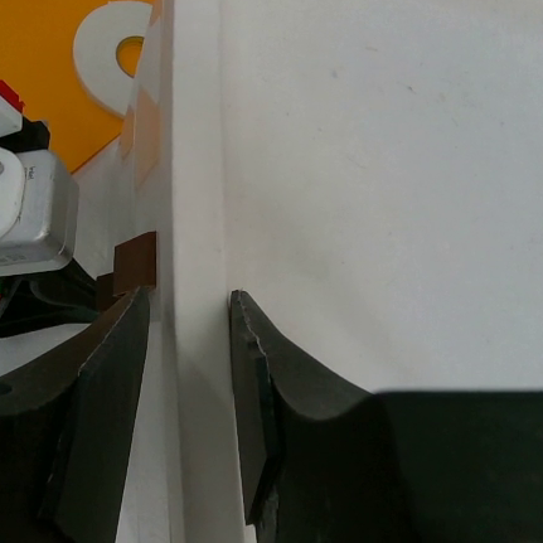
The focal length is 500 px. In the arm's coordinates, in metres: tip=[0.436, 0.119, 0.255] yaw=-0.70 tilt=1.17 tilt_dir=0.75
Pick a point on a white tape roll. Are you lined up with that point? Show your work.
White tape roll: pixel (120, 20)
Spot straight below the gripper: (187, 302)
Offset right in the picture ≈ -0.012 m
Offset up in the picture ≈ 0.270 m
Picture right, in the arm's axes = (cos(yaw), sin(yaw)) = (cos(-0.70), sin(-0.70)) = (0.765, -0.644)
Picture up, in the arm's axes = (-sin(yaw), cos(yaw)) = (0.644, 0.765)
Move = offset right × picture right + offset up × picture up = -0.012 × (0.765, -0.644) + 0.270 × (0.644, 0.765) = (0.165, 0.214) m
Target = tip + move = (0.436, 0.119) + (0.165, 0.214) = (0.601, 0.333) m
Distance to move = √(0.165² + 0.214²) = 0.270 m
Lined up (within 0.02 m)? 0.270 ≥ 0.02, so no
